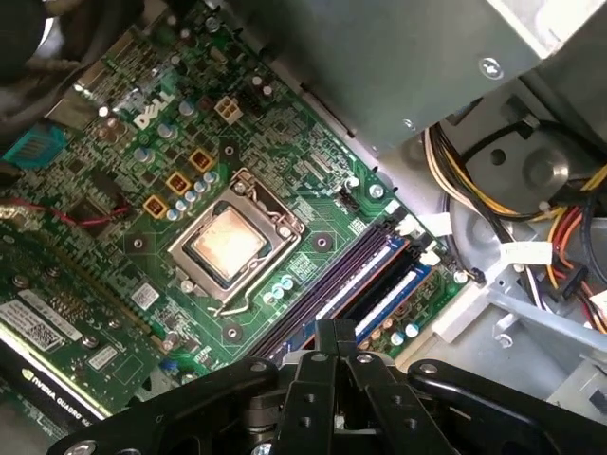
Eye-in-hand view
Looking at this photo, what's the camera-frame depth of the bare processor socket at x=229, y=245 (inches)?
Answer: 8.4 inches
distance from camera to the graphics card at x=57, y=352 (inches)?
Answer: 6.0 inches
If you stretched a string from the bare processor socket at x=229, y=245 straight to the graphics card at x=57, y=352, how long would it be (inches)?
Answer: 3.7 inches
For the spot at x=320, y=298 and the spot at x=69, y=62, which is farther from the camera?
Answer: The spot at x=320, y=298
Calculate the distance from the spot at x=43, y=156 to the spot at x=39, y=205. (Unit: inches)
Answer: 1.1 inches
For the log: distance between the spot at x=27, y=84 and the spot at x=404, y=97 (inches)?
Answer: 5.7 inches
